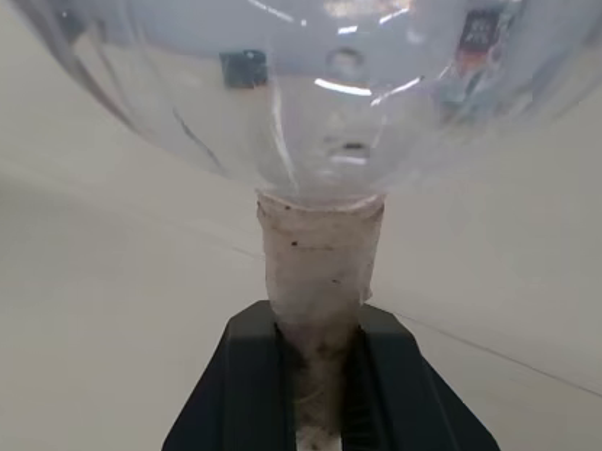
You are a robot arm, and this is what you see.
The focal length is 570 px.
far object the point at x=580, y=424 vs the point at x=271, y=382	The point at x=580, y=424.
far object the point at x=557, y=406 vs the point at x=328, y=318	The point at x=557, y=406.
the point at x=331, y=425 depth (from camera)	8.5 cm.
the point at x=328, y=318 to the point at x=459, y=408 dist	1.9 cm.
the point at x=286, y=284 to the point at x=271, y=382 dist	1.3 cm.
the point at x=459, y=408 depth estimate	7.0 cm.
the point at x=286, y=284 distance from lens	7.6 cm.
